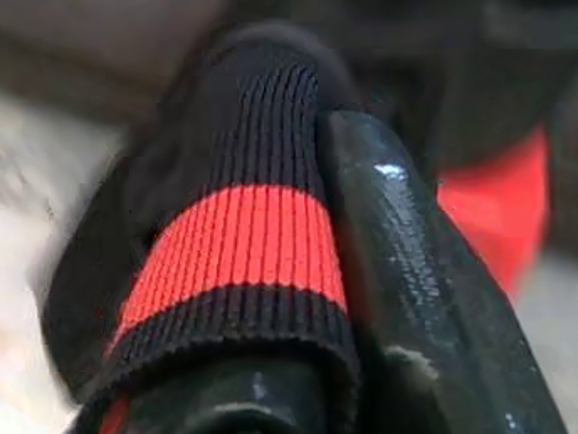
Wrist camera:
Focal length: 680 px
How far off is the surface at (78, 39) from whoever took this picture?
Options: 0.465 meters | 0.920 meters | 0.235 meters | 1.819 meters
0.920 meters

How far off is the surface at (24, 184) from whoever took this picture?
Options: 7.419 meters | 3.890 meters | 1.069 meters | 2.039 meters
1.069 meters

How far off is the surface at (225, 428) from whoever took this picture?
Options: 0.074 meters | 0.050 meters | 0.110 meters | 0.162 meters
0.074 meters

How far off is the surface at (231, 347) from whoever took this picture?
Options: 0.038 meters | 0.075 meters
0.075 meters

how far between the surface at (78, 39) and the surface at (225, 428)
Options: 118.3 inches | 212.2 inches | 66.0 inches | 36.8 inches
36.8 inches

